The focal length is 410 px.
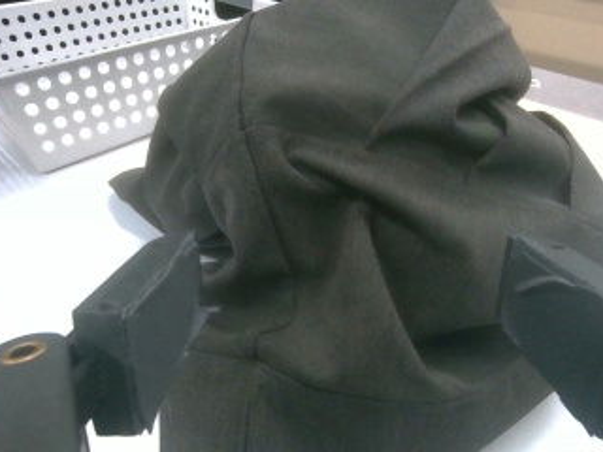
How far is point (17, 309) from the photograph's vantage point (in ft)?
0.760

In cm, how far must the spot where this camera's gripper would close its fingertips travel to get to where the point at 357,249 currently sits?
3.7

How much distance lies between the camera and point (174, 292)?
0.081m

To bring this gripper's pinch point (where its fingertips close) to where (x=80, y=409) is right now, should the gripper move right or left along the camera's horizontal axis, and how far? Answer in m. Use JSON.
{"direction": "left", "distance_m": 0.045}

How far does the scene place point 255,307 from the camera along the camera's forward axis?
0.166m

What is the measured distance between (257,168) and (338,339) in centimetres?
6.7

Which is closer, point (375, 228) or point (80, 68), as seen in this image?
point (375, 228)

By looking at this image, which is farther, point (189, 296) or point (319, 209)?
point (319, 209)

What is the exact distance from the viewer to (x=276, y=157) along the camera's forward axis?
148 millimetres

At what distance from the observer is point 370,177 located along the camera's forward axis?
5.90 inches

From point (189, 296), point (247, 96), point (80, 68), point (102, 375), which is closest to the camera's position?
point (102, 375)

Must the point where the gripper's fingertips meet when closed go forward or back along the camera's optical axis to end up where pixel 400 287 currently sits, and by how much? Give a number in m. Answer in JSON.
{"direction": "forward", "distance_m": 0.039}

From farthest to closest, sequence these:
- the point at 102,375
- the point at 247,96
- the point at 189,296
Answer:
the point at 247,96
the point at 189,296
the point at 102,375

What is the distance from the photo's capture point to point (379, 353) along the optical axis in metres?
0.132

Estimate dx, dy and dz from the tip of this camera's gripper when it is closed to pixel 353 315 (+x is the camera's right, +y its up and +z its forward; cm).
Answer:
(0.6, -2.2, 2.8)

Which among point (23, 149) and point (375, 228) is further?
point (23, 149)

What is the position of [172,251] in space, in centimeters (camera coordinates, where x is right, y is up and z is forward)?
(-2.7, -0.5, 8.6)

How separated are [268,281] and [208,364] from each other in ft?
0.126

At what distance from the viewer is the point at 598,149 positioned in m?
0.371

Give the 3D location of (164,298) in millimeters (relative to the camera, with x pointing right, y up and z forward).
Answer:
(-26, -14, 77)

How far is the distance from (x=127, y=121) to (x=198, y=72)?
0.734ft

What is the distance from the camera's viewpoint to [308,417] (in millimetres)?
136

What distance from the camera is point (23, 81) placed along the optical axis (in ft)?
0.962

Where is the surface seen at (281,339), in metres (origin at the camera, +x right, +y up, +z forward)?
(-0.007, -0.041, 0.149)

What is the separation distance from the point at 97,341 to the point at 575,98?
1.736 meters

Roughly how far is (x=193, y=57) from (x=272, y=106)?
26.7 centimetres

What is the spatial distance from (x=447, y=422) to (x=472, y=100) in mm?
120
